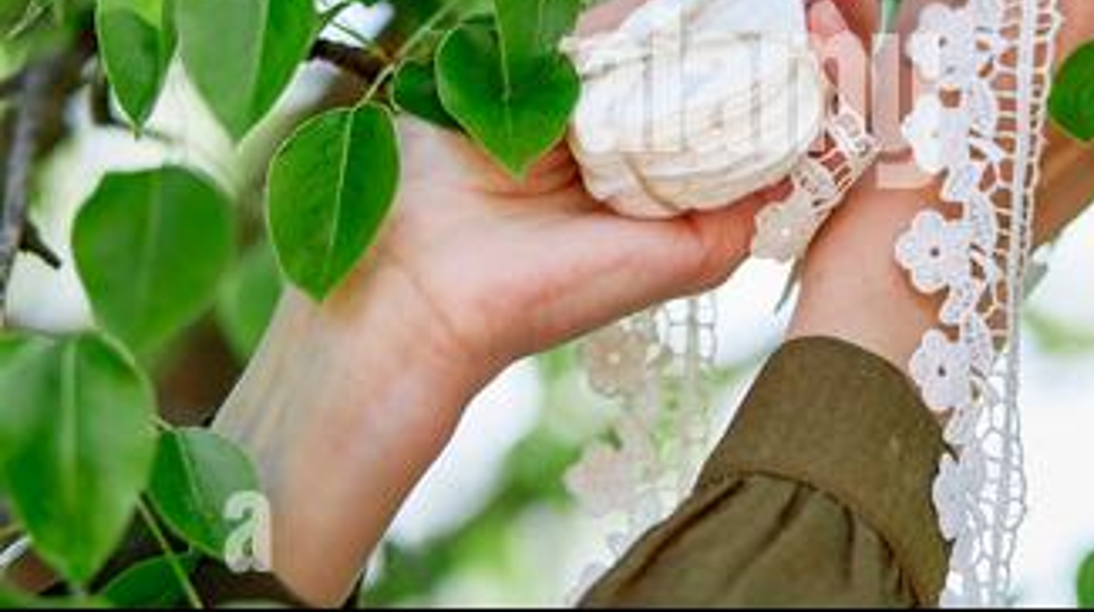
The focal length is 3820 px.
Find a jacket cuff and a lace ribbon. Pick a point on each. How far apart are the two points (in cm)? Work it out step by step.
Jacket cuff: pixel (846, 445), depth ~ 124.6 cm
Lace ribbon: pixel (984, 220), depth ~ 132.3 cm
Difference in the image plane ~ 8.7 cm
Depth difference = 132.3 - 124.6 = 7.7 cm
Straight-line distance = sqrt(difference in the image plane**2 + depth difference**2) = sqrt(8.7**2 + 7.7**2) = 11.6 cm
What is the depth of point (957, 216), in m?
1.329
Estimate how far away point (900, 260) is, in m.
1.311
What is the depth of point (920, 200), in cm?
133.6
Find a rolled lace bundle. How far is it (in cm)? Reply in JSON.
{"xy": [698, 95], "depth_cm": 127.5}
